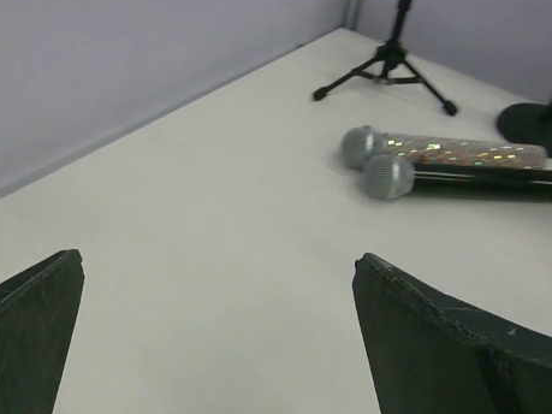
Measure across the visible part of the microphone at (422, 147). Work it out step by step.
Physical span ≈ 23.3 cm
Opposite edges: (342, 147), (542, 147)
Span in the image = 542 - 342 = 200 px
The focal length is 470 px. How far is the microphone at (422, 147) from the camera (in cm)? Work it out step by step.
Distance = focal length · physical span / span in the image = 470 · 23.3 / 200 = 54.8 cm
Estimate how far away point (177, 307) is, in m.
0.429
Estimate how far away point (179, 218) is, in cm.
51.0
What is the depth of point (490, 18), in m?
0.722
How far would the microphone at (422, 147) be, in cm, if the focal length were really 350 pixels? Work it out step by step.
Distance = focal length · physical span / span in the image = 350 · 23.3 / 200 = 40.8 cm
